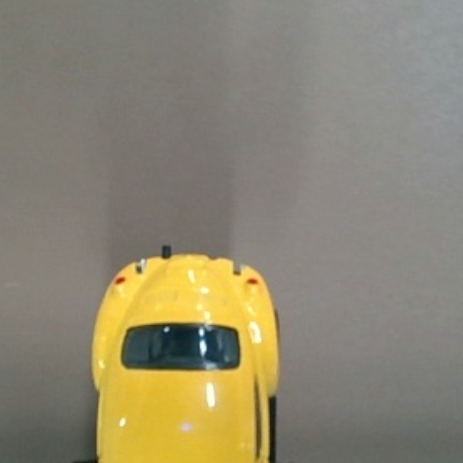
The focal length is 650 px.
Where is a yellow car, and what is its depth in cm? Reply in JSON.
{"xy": [185, 365], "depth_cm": 14.0}
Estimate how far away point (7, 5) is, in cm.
25.8
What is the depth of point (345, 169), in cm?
25.4
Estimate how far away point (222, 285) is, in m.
0.154
